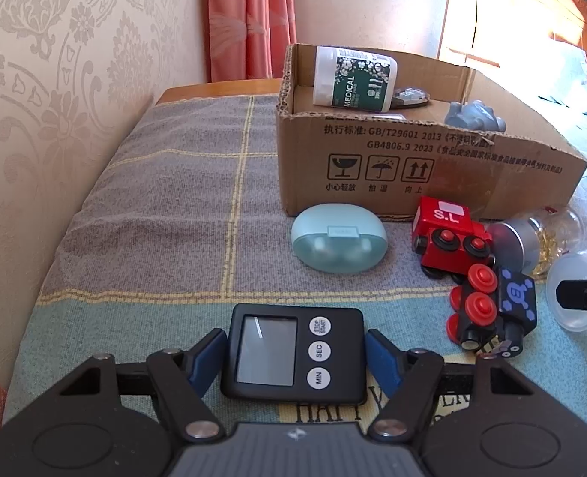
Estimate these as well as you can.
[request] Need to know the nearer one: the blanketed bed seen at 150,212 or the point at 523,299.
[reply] point at 523,299
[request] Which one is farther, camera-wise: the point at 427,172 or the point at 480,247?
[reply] point at 427,172
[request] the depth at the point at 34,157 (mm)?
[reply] 176
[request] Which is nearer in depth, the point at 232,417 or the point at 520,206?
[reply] point at 232,417
